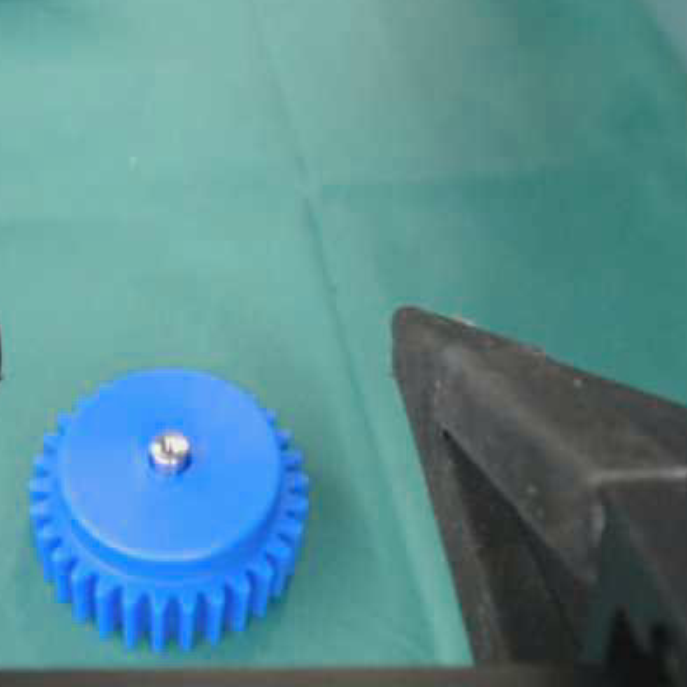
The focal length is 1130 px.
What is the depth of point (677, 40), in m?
0.568
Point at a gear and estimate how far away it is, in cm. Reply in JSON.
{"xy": [170, 487], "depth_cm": 34.8}
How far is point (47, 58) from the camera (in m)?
0.546
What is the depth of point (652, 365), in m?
0.439
